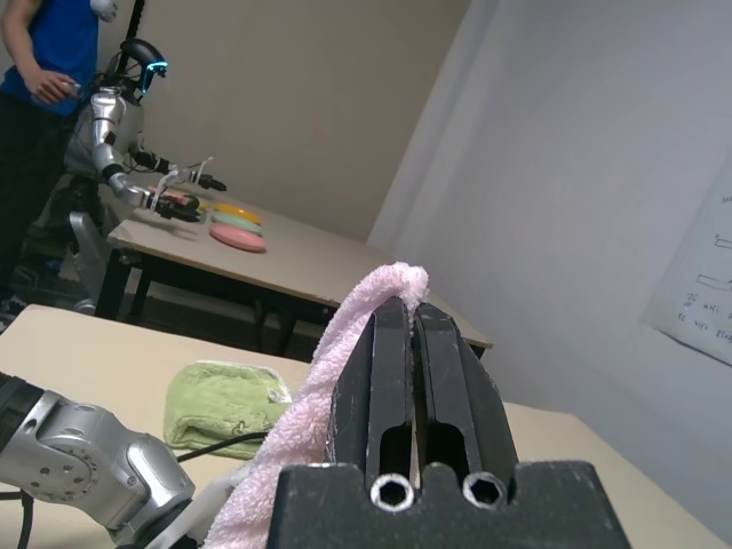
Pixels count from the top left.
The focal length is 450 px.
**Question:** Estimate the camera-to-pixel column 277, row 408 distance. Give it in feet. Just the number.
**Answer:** 1.9

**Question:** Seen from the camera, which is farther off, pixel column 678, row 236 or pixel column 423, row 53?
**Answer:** pixel column 423, row 53

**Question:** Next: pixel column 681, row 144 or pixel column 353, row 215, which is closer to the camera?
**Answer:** pixel column 681, row 144

